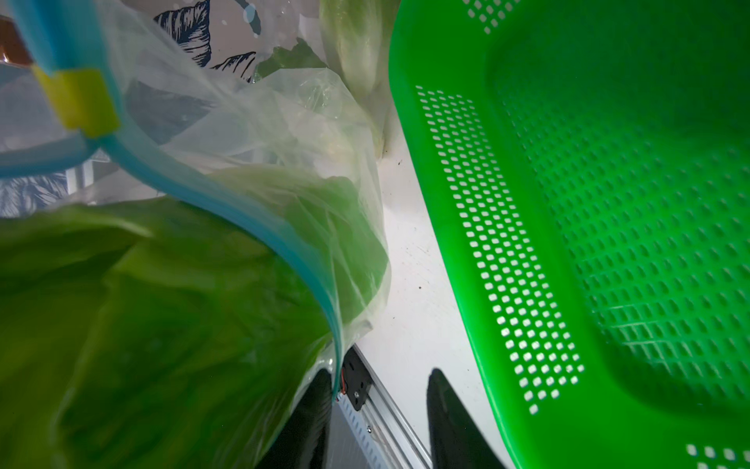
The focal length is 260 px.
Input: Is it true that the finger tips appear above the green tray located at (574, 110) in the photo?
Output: no
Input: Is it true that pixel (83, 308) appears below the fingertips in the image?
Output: no
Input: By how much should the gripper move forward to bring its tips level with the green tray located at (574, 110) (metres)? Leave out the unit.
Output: 0.167
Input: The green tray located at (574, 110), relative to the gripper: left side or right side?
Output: right
